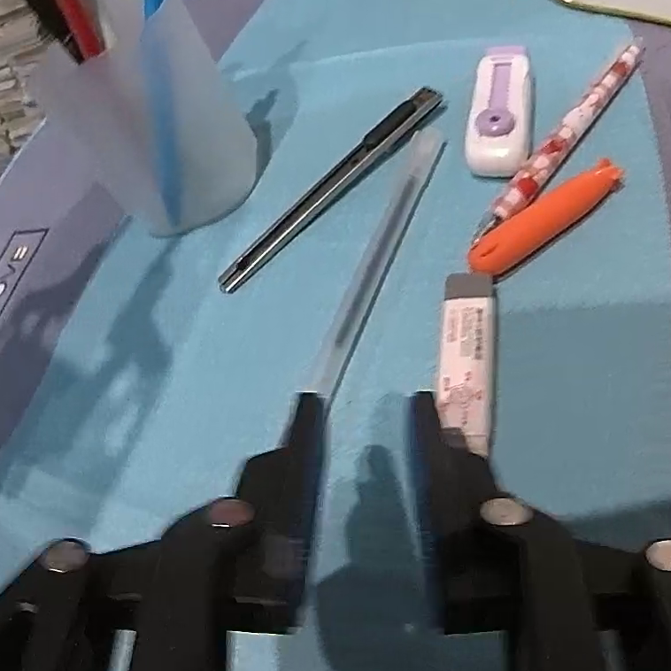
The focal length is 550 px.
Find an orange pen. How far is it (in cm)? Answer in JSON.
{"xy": [504, 248], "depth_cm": 17.5}
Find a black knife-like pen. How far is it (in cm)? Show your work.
Position in the image: (396, 127)
Edges: (220, 288), (436, 91)
Apparent size = √((436 - 220)² + (288 - 91)²) = 292 px
Physical size ≈ 12.6 cm
Distance from the camera = focal length · physical size / apparent size = 550 · 12.6 / 292 = 23.7 cm
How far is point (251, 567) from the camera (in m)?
0.069
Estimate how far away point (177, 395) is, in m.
0.189
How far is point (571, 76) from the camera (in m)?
0.229
